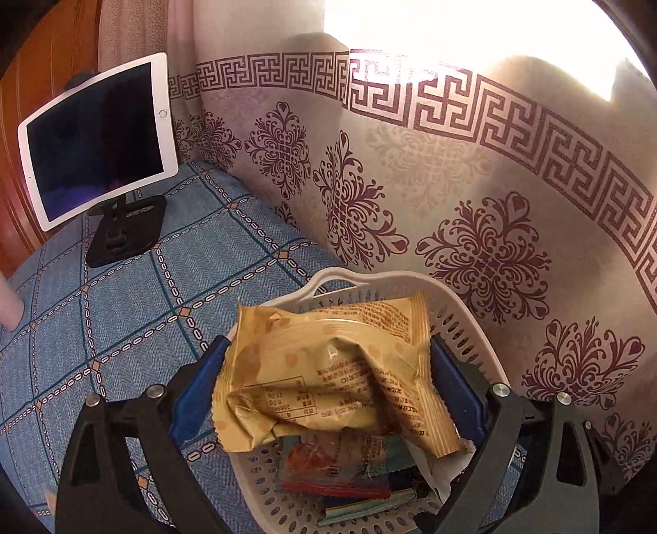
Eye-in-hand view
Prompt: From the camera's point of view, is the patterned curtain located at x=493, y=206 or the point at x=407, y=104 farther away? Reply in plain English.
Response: From the camera's viewpoint, the farther of the point at x=407, y=104 and the patterned curtain located at x=493, y=206 is the patterned curtain located at x=493, y=206.

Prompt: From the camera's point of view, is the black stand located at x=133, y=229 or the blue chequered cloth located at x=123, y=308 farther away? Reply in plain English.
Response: From the camera's viewpoint, the farther of the blue chequered cloth located at x=123, y=308 and the black stand located at x=133, y=229 is the black stand.

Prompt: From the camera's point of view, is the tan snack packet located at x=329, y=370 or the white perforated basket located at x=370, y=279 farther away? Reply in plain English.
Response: From the camera's viewpoint, the farther of the white perforated basket located at x=370, y=279 and the tan snack packet located at x=329, y=370 is the white perforated basket.

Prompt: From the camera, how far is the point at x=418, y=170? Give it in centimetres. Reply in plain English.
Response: The estimated depth of the point at x=418, y=170 from the camera is 15.2 centimetres.

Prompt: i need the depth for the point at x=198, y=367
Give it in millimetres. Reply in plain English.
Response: The point at x=198, y=367 sits 81 millimetres from the camera.

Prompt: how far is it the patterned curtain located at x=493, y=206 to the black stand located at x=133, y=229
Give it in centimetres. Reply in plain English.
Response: A string stretched from the patterned curtain located at x=493, y=206 to the black stand located at x=133, y=229 would measure 43.4 centimetres.

